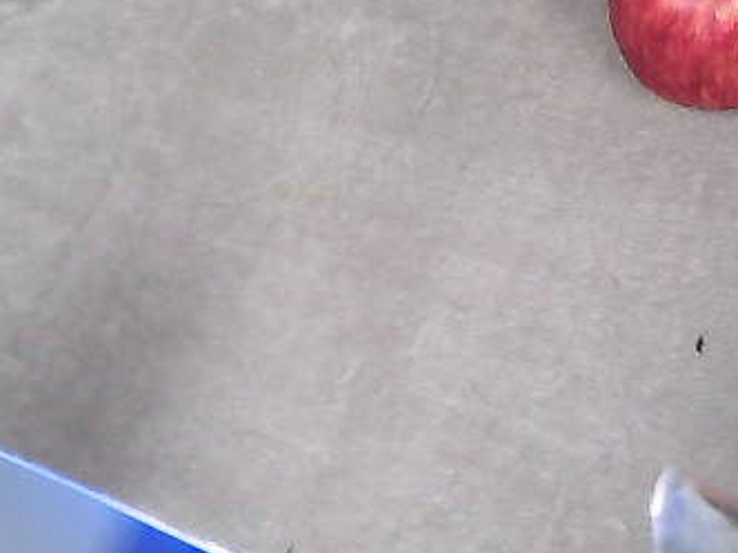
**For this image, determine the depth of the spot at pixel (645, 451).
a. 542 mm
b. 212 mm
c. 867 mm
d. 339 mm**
d

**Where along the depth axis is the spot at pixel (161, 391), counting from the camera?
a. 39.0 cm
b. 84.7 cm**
a

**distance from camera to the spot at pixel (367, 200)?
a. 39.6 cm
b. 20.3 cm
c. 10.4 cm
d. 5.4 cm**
a

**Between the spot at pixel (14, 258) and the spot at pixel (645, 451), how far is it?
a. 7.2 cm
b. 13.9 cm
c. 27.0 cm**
c

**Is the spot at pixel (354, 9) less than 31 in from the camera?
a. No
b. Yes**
b

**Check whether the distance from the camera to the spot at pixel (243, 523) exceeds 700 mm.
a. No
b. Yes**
a

